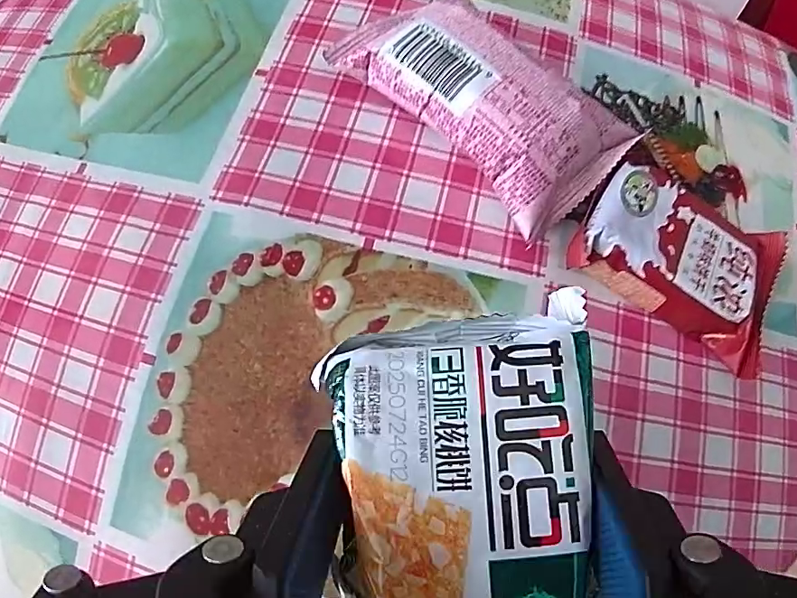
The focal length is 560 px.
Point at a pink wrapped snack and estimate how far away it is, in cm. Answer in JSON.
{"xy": [483, 98], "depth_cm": 17.7}
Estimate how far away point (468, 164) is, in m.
0.208
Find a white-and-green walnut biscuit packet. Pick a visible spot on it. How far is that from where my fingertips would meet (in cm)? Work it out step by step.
Where the fingertips would meet: pixel (454, 448), depth ≈ 13.1 cm
White-and-green walnut biscuit packet: pixel (466, 478), depth ≈ 9.4 cm
Ahead = object depth - fingertip depth = 9.4 - 13.1 = -3.7 cm
Right of the fingertips ≈ 0.2 cm
Down from the fingertips ≈ -0.4 cm
Straight-line distance = sqrt(ahead^2 + right^2 + down^2) = sqrt((-3.7)^2 + 0.2^2 + (-0.4)^2) = 3.7 cm
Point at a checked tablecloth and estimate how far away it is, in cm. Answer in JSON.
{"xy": [95, 243], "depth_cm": 17.2}
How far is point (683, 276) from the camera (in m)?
0.177
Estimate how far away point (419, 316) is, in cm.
18.2
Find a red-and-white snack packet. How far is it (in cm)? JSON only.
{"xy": [684, 250], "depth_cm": 18.1}
